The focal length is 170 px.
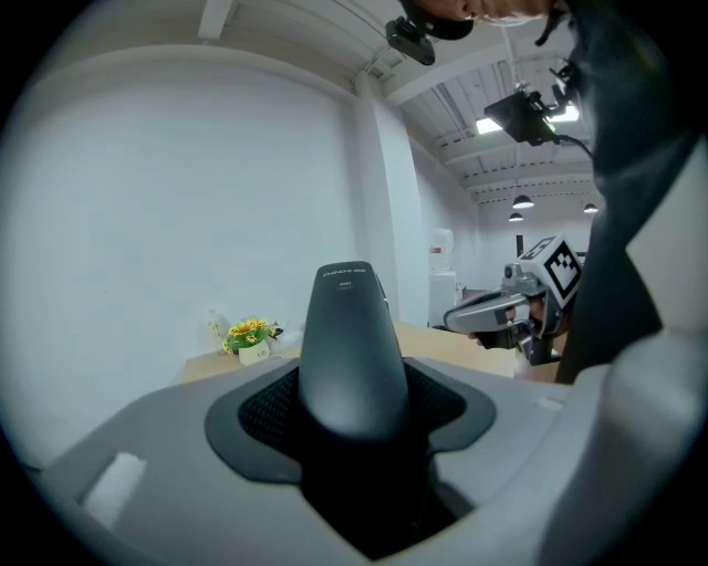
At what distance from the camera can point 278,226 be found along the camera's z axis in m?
0.82

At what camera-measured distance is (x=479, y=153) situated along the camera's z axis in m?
1.86

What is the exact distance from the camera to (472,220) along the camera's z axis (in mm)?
3444

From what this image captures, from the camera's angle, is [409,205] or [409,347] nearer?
[409,347]

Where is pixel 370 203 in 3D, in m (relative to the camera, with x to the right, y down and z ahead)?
(0.115, -0.594, 1.196)

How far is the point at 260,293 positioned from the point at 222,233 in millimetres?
343

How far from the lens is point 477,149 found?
185.9 cm

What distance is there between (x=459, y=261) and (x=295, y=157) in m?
3.02

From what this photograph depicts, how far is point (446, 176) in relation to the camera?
239.7cm

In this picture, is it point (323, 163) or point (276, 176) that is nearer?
point (276, 176)

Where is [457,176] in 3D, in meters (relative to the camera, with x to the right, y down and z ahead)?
(2.125, -2.196, 2.802)

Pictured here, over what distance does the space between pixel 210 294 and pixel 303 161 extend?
90.0 centimetres

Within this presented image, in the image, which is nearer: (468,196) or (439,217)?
(439,217)

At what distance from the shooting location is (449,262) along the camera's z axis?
1.61m

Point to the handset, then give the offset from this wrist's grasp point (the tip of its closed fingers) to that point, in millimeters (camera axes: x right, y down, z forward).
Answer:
[352,343], offset (-9, -17, -15)

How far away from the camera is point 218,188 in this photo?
1.952 feet

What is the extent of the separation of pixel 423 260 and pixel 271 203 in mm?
1230

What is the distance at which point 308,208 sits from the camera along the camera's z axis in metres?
0.92
